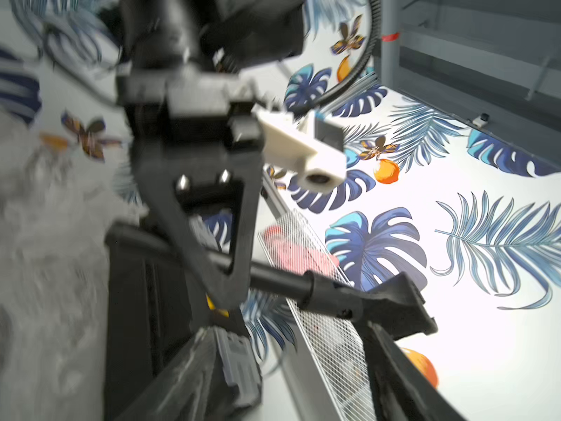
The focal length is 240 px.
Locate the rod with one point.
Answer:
(276,280)

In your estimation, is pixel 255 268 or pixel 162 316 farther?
pixel 162 316

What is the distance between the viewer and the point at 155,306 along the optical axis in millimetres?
431

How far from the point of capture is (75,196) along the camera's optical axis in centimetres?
56.3

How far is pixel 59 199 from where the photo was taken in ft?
1.70

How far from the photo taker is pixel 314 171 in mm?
174

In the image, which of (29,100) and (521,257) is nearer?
(521,257)

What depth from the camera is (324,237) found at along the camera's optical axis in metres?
0.62

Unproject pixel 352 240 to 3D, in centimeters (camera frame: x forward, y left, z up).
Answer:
(58.6, -18.2, -7.0)

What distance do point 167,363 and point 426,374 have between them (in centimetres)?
42.6

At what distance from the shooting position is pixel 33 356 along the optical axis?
13.21 inches

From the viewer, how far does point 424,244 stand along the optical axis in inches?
20.26

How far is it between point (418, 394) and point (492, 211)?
613 millimetres

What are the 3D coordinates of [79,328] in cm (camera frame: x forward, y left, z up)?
(41.0, 33.0, -18.2)

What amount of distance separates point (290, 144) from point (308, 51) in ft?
2.40

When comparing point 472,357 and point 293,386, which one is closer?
point 472,357

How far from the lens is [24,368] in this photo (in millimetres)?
320

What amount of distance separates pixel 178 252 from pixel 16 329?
0.39 m
